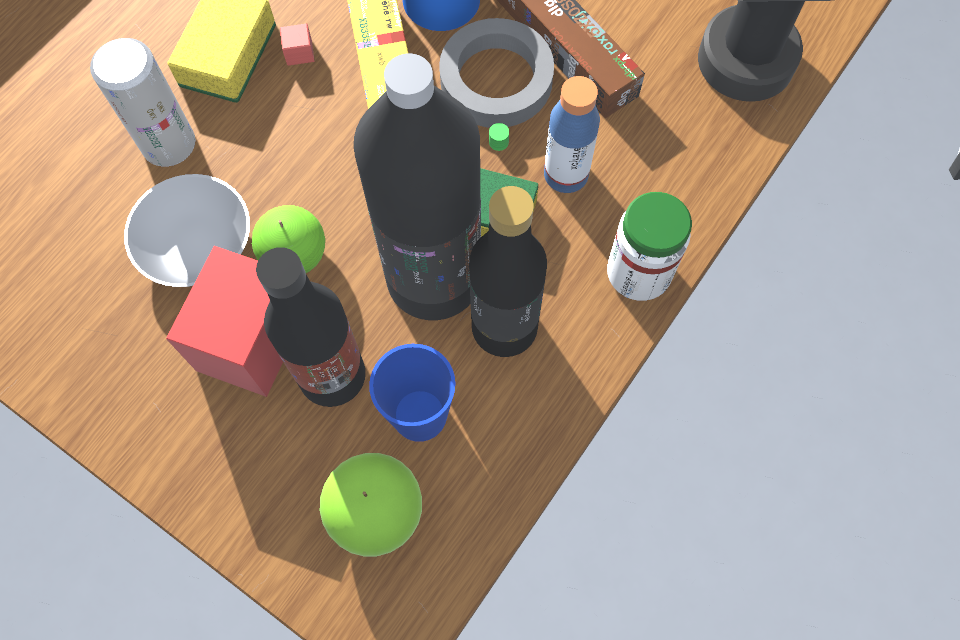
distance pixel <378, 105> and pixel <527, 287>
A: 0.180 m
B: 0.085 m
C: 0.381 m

A

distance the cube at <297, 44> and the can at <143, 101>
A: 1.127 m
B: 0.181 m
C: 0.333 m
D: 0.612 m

B

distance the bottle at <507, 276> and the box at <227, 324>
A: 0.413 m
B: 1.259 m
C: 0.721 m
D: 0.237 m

D

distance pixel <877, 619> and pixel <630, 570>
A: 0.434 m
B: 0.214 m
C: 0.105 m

A

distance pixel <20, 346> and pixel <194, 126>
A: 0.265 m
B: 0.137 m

A

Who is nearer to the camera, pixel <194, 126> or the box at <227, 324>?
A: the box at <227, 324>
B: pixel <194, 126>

A

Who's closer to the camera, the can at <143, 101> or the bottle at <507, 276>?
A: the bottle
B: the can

A

